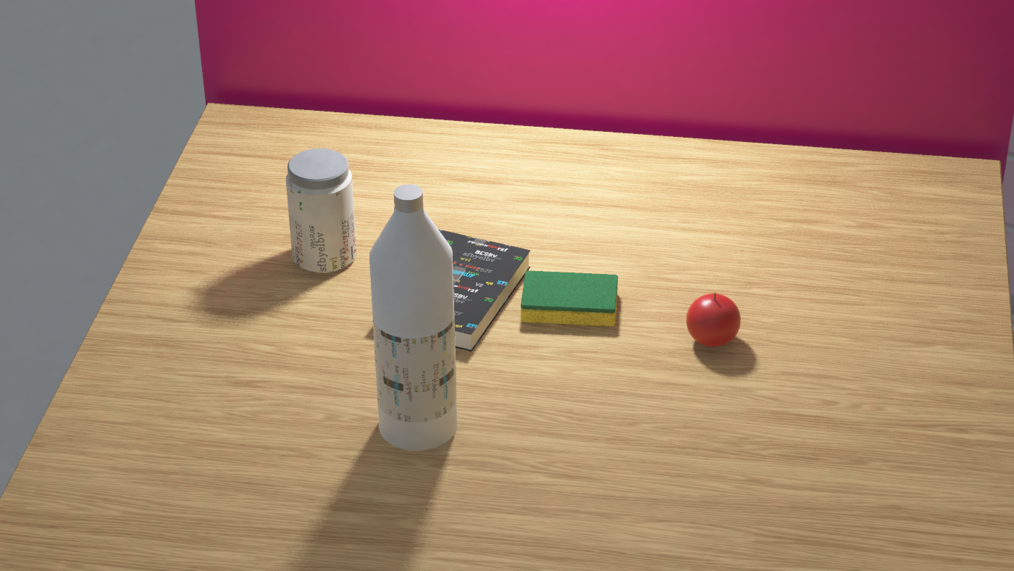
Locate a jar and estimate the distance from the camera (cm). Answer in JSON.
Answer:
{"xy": [321, 210], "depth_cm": 250.3}

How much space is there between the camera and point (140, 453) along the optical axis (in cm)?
228.9

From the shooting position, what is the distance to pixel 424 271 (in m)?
2.155

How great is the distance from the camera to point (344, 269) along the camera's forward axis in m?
2.572

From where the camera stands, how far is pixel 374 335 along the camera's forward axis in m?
2.234

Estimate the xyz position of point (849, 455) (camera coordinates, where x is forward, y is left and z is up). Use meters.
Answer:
(2.276, -0.376, -0.186)

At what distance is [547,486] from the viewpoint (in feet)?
7.345

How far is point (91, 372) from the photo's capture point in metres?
2.407

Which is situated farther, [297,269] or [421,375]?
[297,269]

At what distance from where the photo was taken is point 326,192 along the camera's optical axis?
2493mm

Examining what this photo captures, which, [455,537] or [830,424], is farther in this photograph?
[830,424]

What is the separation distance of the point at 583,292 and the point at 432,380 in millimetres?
313

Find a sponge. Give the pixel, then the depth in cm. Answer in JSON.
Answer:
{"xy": [569, 298], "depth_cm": 247.2}

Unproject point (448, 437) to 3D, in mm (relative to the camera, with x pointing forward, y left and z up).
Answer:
(2301, 65, -168)

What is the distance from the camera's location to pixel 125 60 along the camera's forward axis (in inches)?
181.15

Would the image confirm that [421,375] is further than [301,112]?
No

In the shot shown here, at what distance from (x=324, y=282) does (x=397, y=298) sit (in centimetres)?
39.4

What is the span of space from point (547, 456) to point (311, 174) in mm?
475

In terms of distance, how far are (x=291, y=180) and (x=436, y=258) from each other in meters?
0.400
